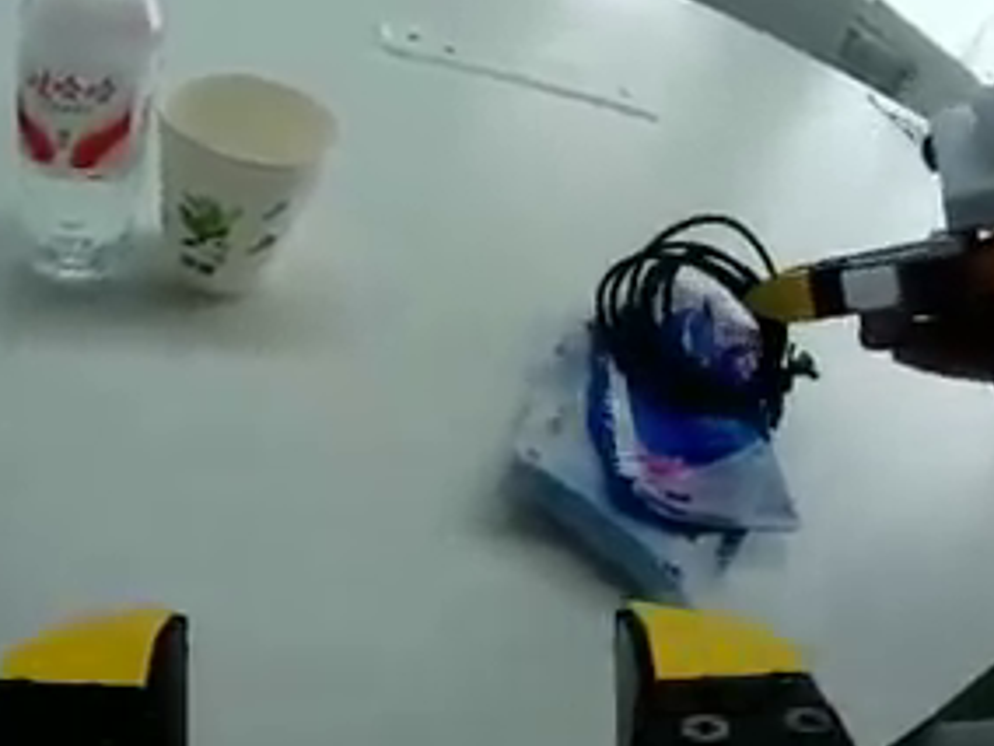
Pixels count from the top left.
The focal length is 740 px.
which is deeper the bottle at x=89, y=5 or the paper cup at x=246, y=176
paper cup
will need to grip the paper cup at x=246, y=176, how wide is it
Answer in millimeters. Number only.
59
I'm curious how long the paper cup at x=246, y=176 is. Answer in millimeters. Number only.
93
